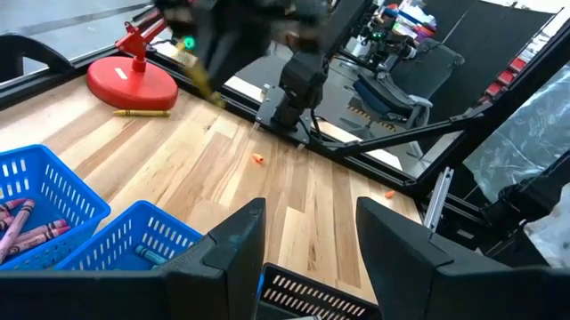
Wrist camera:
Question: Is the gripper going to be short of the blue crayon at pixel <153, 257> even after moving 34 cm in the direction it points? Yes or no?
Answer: no

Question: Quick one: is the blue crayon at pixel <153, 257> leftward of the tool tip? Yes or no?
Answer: yes

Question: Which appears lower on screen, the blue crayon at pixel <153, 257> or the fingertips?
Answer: the blue crayon at pixel <153, 257>

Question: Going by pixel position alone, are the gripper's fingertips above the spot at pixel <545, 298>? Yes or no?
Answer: yes

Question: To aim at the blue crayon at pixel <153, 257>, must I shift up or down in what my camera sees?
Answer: down

